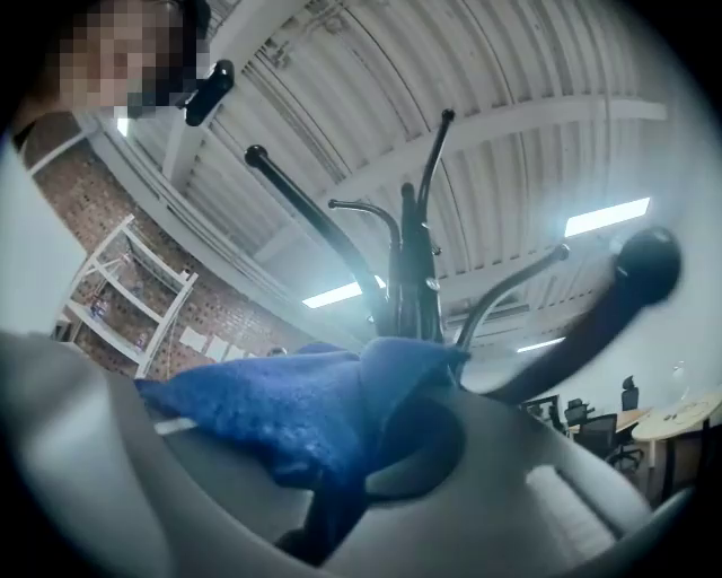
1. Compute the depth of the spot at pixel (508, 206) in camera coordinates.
1336 millimeters.
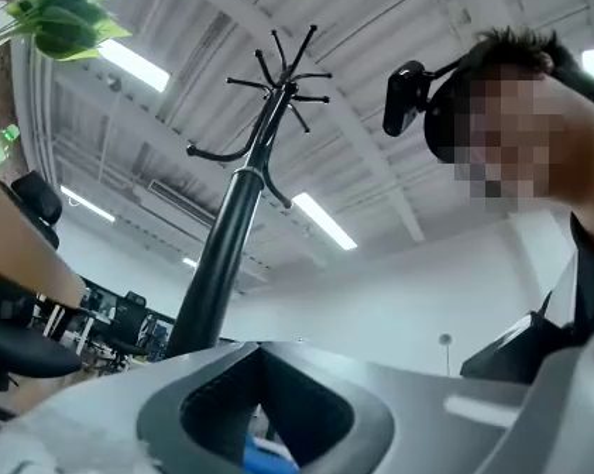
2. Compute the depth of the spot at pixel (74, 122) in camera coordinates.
1929 millimeters.
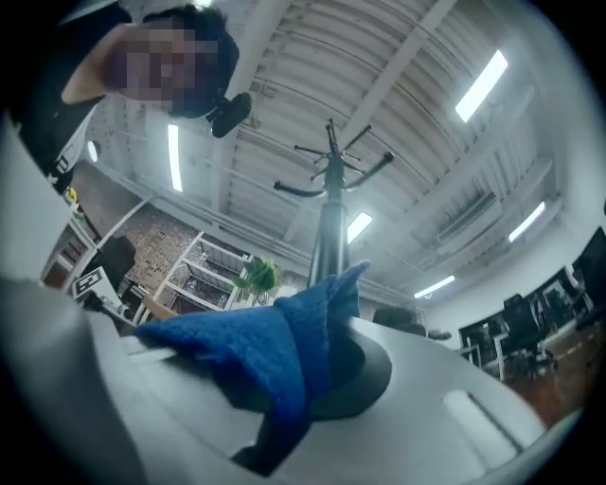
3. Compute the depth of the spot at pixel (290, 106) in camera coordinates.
1518 millimeters.
